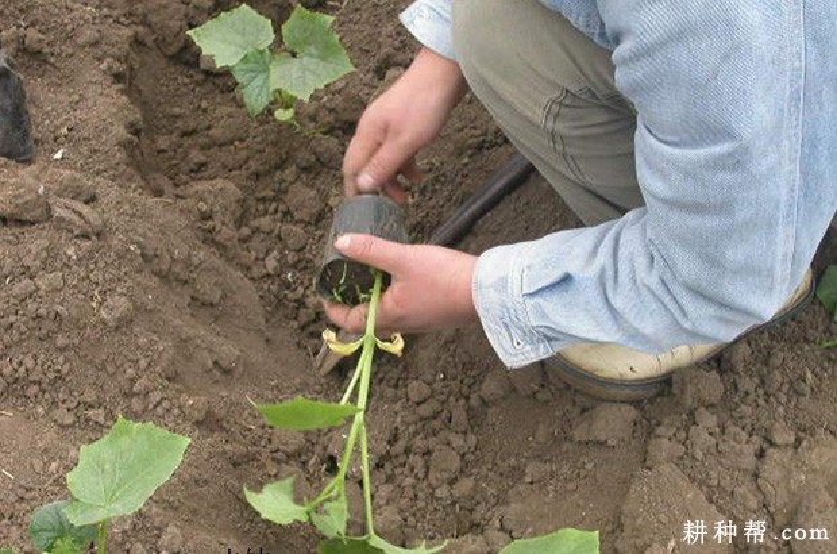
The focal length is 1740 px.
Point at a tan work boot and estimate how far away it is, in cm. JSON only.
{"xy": [650, 369], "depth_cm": 167.8}
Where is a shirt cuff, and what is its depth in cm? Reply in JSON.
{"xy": [506, 307], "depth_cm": 147.2}
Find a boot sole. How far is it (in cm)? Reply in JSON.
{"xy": [655, 383], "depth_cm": 169.6}
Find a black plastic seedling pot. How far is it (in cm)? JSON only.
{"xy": [348, 270], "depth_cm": 158.7}
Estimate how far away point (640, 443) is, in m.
1.67
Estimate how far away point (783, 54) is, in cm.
126.4
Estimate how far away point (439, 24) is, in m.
1.67
